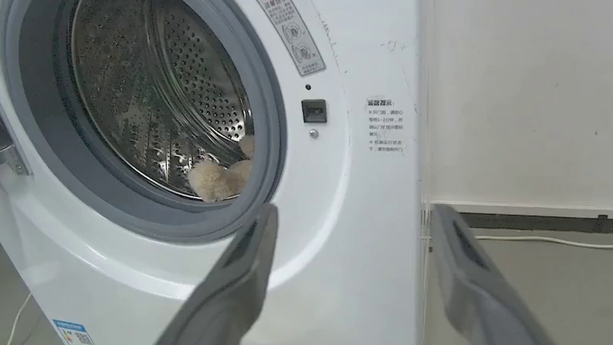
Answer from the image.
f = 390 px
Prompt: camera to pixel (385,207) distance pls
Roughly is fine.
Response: 379 mm.

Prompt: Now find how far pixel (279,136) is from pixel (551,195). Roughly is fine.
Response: 729 mm.

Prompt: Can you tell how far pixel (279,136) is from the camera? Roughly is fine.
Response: 410 mm.

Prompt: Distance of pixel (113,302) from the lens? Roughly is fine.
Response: 589 mm.

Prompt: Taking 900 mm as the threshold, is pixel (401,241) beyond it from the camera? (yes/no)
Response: No.

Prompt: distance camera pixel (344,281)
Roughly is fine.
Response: 434 mm.

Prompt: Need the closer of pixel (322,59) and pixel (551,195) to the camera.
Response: Pixel (322,59).

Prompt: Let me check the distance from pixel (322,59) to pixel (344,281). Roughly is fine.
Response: 239 mm.

